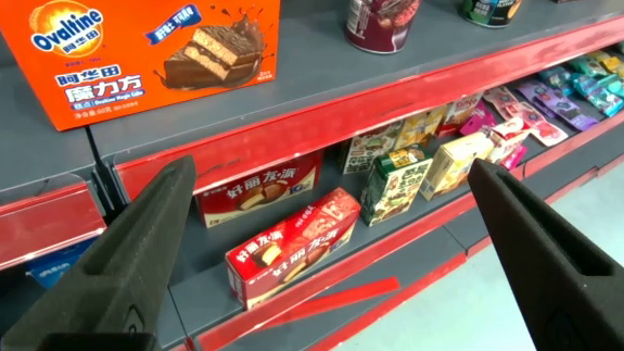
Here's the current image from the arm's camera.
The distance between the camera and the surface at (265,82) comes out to 31.2 cm.
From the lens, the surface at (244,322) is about 59.7 cm away.
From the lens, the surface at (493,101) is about 93.8 cm away.
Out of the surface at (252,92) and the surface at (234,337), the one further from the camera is the surface at (234,337).
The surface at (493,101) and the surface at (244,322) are 81.6 cm apart.
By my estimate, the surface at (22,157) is 23.2 cm from the camera.
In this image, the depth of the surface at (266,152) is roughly 29.4 cm.
